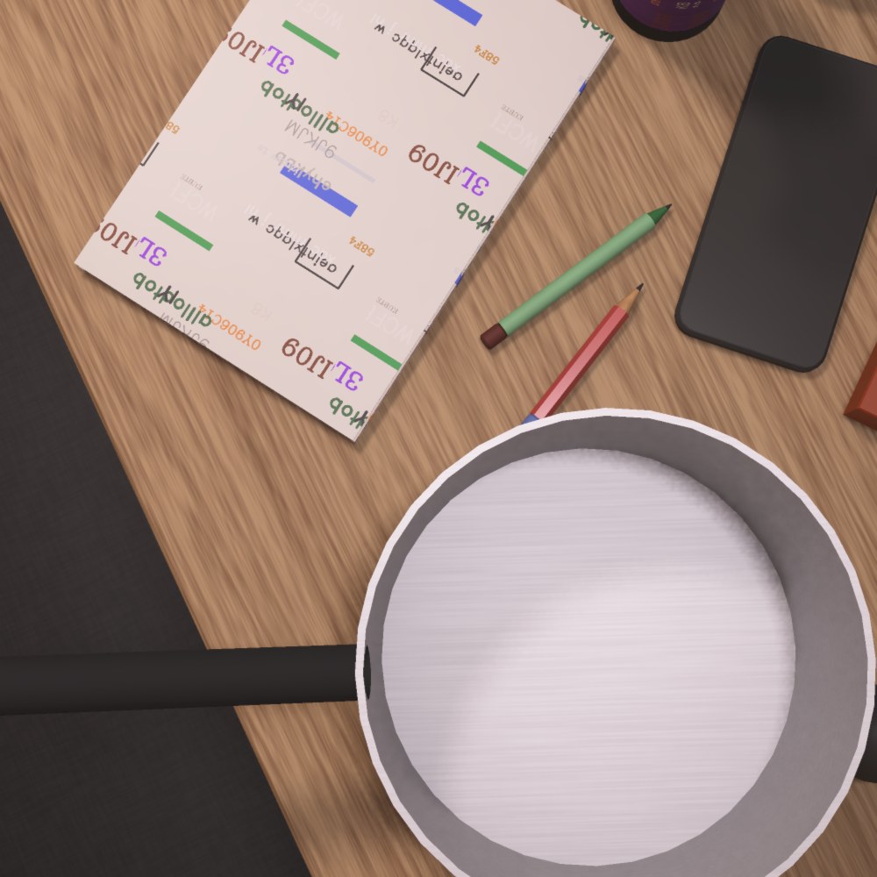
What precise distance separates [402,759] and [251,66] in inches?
12.79

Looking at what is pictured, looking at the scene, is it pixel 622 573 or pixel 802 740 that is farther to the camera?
pixel 622 573

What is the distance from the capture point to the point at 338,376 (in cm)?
72.3

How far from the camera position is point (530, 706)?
71.5cm

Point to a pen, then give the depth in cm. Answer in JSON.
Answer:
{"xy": [572, 277], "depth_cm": 72.9}

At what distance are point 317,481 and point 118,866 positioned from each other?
829mm

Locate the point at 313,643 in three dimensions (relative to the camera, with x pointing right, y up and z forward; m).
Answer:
(-0.057, -0.094, 0.721)

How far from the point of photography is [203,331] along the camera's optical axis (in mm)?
725

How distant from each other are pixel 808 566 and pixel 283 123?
31.1 cm

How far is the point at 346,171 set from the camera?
732mm

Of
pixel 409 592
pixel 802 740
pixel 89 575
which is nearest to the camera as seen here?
pixel 802 740

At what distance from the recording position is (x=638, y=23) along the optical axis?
737mm

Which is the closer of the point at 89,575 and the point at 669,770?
the point at 669,770

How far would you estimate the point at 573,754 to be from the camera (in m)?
0.71

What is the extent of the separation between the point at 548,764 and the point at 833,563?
0.557 ft

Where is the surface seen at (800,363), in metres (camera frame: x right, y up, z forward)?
(0.166, 0.034, 0.725)

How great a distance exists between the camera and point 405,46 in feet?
2.42

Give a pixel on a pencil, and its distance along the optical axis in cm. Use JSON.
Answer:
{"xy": [583, 359], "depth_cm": 72.5}

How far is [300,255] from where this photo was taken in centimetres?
72.8
